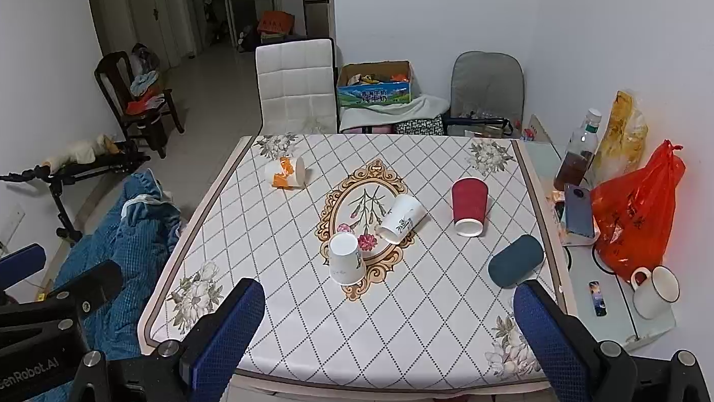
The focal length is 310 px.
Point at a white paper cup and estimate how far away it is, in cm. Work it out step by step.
Position in the image: (405, 213)
Edge pixels: (388, 241), (415, 198)
Size in the image = sqrt((415 - 388)^2 + (241 - 198)^2) = 51 px
Real size: about 10.7 cm
Depth = focal length * real size / size in the image = 310 * 10.7 / 51 = 65.0 cm
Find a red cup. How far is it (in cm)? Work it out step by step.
Position in the image: (470, 193)
Edge pixels: (469, 177), (469, 236)
Size in the image = 236 - 177 = 59 px
Real size: about 13.5 cm
Depth = focal length * real size / size in the image = 310 * 13.5 / 59 = 70.9 cm
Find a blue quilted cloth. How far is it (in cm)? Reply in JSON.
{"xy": [141, 241], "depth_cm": 89.0}
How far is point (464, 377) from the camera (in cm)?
46.3
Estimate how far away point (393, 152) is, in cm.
91.2
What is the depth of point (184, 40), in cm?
379.8
